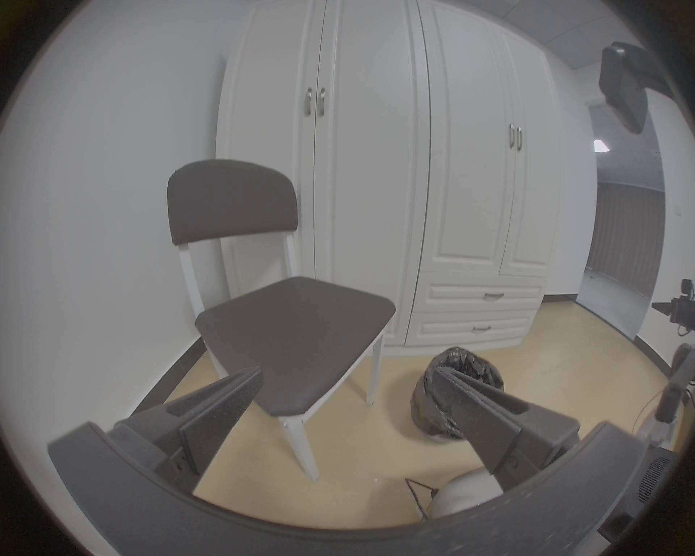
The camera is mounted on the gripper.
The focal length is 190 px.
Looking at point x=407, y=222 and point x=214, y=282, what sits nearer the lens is point x=407, y=222.
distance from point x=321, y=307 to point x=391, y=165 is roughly 0.51 m
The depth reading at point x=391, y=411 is 0.59 m.
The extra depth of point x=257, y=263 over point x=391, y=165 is 0.14 m.
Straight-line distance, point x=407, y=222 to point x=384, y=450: 0.76 m.
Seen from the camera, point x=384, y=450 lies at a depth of 0.45 m.
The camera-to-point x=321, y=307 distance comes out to 0.44 m.
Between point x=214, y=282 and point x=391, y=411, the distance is 1.00 m.
